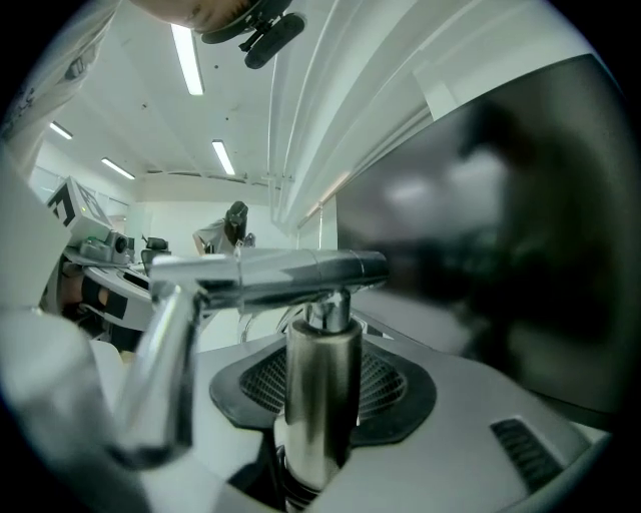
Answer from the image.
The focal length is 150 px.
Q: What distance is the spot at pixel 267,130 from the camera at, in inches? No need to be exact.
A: Roughly 92in
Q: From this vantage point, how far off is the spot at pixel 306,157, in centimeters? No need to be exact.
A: Roughly 166cm
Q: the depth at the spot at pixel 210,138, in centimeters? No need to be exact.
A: Roughly 238cm
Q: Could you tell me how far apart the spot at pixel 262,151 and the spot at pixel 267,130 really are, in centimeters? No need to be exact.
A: Roughly 72cm
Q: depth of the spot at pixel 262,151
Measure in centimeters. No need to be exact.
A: Roughly 299cm
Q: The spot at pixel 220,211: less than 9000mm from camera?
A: Yes
